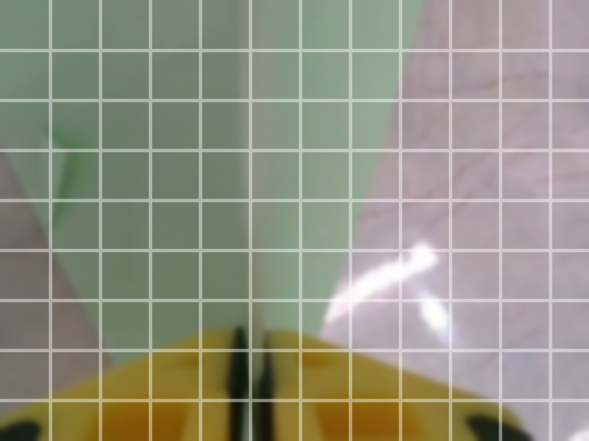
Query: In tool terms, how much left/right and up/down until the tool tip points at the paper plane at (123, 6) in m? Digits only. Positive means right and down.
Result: [-0.023, -0.048]
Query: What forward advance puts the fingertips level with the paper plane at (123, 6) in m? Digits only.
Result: 0.038
